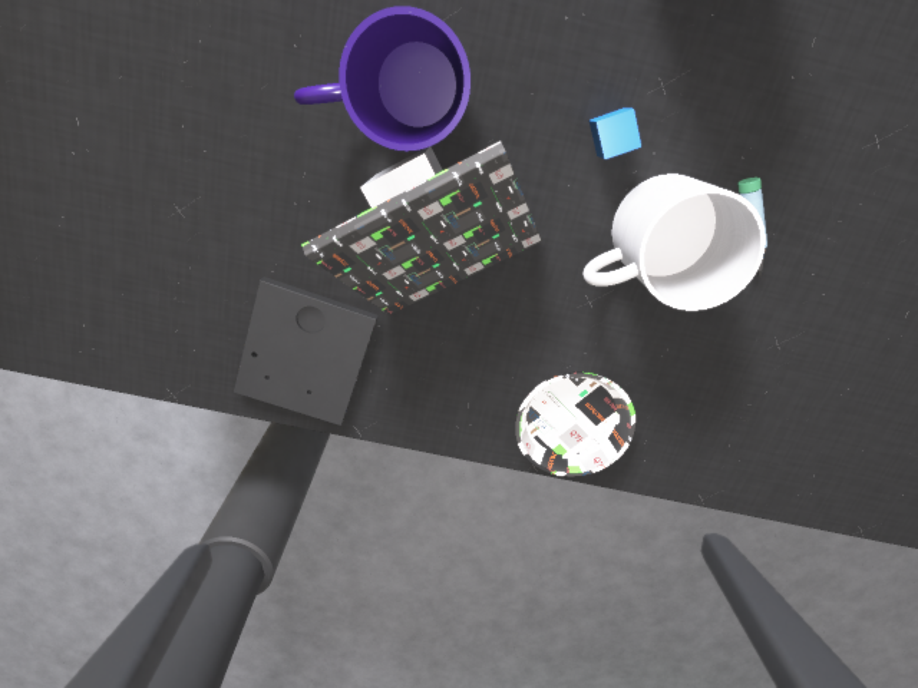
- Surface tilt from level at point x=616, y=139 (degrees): 0
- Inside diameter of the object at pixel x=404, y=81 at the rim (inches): 3
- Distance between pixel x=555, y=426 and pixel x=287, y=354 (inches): 11
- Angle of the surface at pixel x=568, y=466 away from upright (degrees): 29
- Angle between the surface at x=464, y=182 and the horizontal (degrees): 47
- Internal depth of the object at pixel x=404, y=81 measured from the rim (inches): 4
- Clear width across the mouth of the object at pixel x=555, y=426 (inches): 4
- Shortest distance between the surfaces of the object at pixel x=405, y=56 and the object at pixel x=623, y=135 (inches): 4
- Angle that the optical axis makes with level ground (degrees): 67
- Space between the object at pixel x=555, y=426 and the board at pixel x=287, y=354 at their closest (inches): 6
